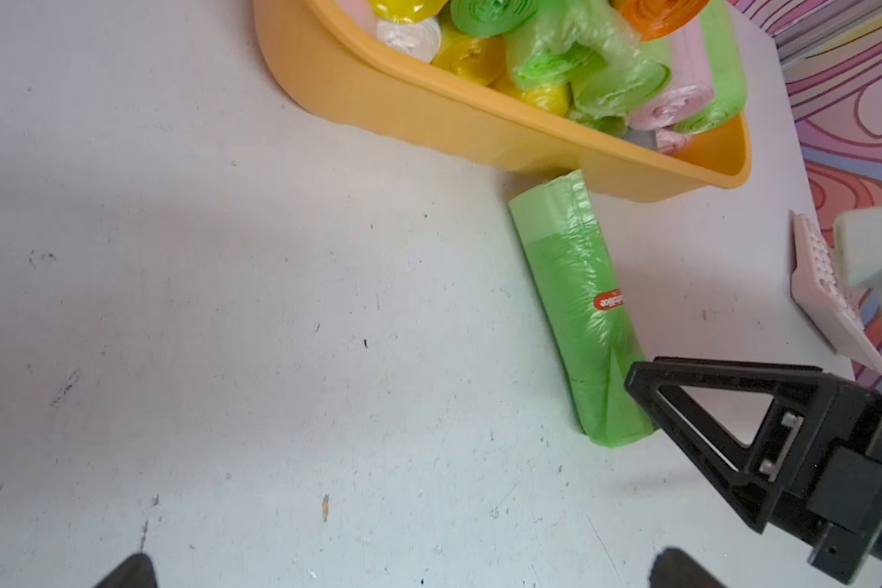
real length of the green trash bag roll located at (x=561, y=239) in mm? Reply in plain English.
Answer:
I'd put the green trash bag roll located at (x=561, y=239) at 142 millimetres.
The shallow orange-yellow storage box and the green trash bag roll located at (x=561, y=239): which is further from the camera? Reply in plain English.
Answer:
The green trash bag roll is further.
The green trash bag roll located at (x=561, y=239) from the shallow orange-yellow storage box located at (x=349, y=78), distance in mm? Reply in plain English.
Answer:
Roughly 147 millimetres in a straight line.
